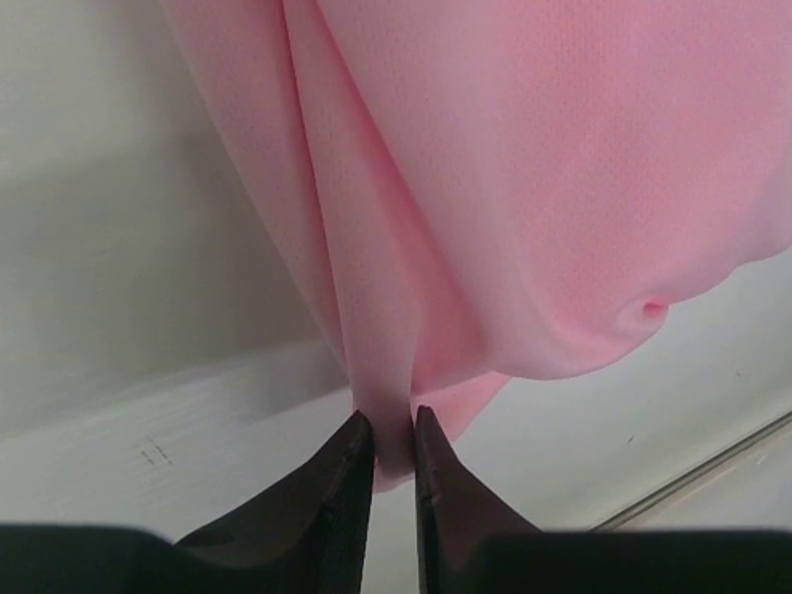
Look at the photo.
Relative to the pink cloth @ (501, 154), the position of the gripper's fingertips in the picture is lower.
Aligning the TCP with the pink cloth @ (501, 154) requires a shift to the right.
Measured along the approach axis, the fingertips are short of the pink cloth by 1.2in.
